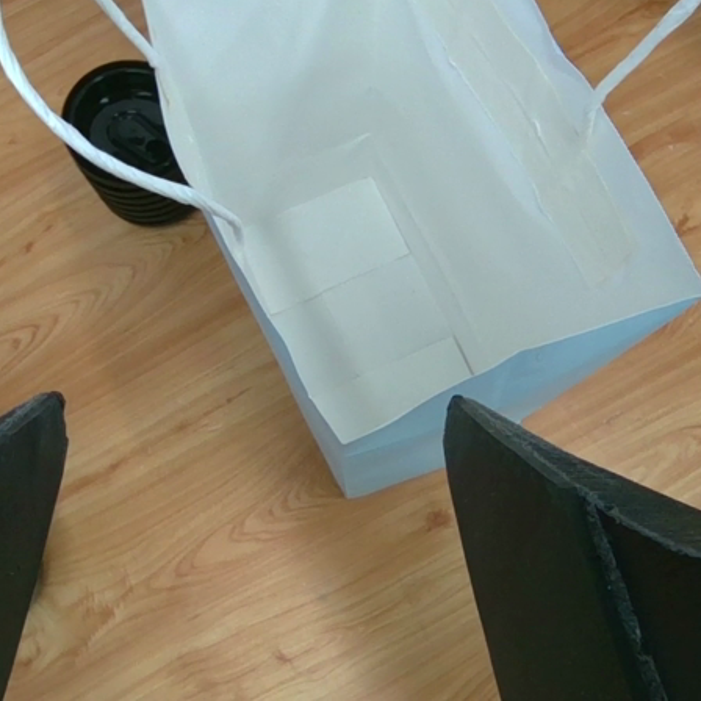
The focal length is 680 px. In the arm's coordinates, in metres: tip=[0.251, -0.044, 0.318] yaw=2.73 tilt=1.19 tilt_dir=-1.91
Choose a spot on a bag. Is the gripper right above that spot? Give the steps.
Bag: pixel (398, 277)
Going straight down, the gripper lands at: (331, 501)
Offset right in the image ≈ 0.050 m
Offset up in the image ≈ 0.154 m
Image right, in the arm's axes = (cos(yaw), sin(yaw)) = (cos(2.73), sin(2.73)) = (-0.916, 0.400)
Image up, in the arm's axes = (-sin(yaw), cos(yaw)) = (-0.400, -0.916)
Move = offset right * image right + offset up * image up = 0.050 * (-0.916, 0.400) + 0.154 * (-0.400, -0.916) = (-0.107, -0.121) m
Target = tip + move = (0.251, -0.044) + (-0.107, -0.121) = (0.144, -0.165) m
Length of the move = sqrt((-0.107)^2 + (-0.121)^2) = 0.162 m
Lined up (within 0.02 m)? 0.162 >= 0.02, so no
